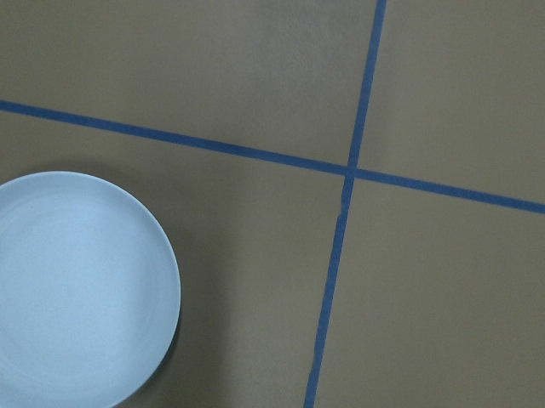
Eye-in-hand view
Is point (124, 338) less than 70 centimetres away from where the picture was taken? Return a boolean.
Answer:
true
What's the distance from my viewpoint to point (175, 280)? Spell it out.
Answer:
thirty-seven centimetres
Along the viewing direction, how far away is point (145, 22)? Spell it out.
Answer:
forty-one centimetres
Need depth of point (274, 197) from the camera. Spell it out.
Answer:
forty centimetres
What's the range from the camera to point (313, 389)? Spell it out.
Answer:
thirty-nine centimetres
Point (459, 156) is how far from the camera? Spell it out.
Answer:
forty-one centimetres
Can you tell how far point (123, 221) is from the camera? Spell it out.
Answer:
thirty-nine centimetres
